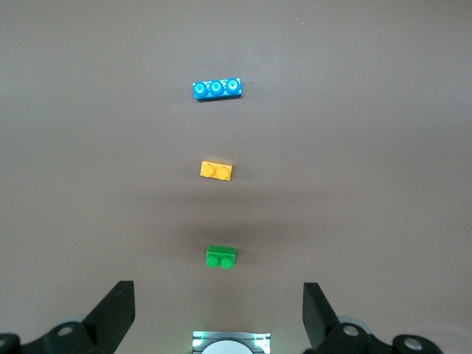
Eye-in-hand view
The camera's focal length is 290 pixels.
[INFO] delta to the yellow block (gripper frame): left by 36 millimetres; up by 44 millimetres; forward by 436 millimetres
